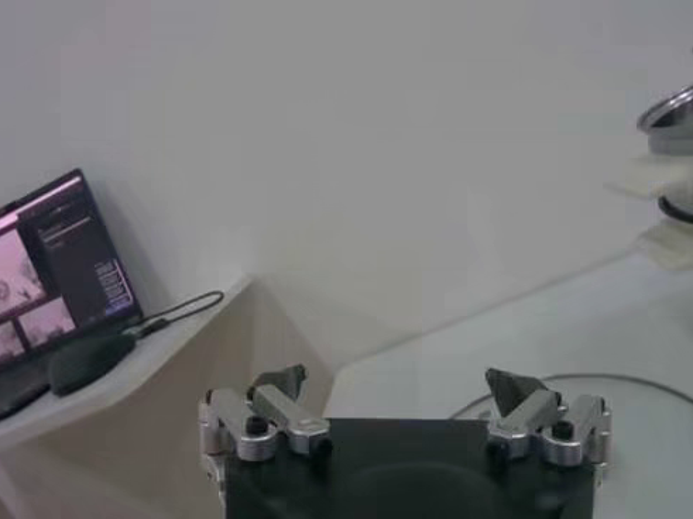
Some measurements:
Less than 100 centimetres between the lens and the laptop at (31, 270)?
Yes.
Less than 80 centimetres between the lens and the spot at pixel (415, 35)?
Yes.
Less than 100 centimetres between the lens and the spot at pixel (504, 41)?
Yes.
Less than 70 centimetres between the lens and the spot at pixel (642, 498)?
Yes.
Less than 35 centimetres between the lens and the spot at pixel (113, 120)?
No.
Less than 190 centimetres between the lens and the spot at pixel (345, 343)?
Yes.
